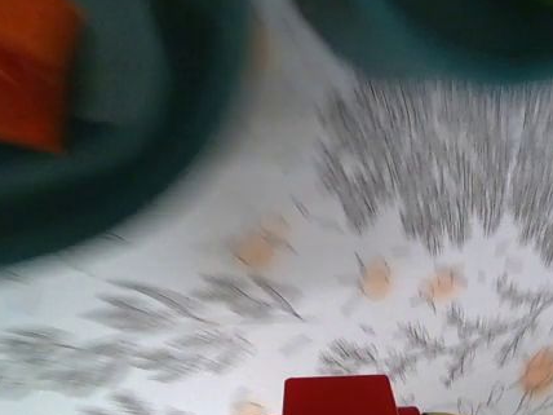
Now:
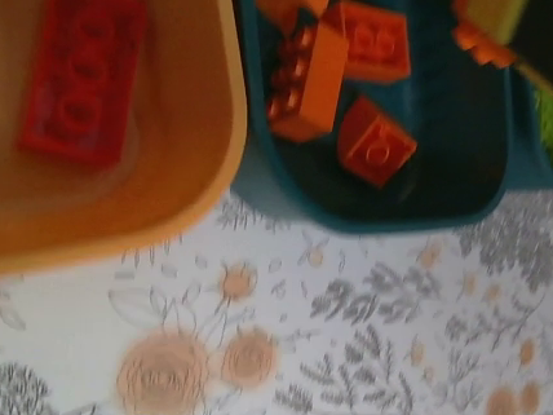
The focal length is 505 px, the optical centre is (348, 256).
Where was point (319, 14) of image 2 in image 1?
out of view
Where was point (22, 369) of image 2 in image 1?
out of view
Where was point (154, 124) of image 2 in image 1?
out of view
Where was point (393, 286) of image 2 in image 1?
[168, 318]
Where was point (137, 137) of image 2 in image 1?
out of view
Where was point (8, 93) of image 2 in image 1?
out of view
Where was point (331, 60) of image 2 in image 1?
out of view
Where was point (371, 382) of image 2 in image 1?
out of view
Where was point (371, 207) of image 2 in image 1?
[54, 190]
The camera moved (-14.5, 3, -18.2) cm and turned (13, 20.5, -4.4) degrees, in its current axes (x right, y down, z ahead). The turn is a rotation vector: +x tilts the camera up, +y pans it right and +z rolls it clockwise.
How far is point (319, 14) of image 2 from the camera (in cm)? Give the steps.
Same point in image 1: out of view, so can't triangulate
Estimated depth ≈ 23.9 cm
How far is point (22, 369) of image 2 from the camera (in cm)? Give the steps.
Same point in image 1: out of view, so can't triangulate
Estimated depth ≈ 18.8 cm
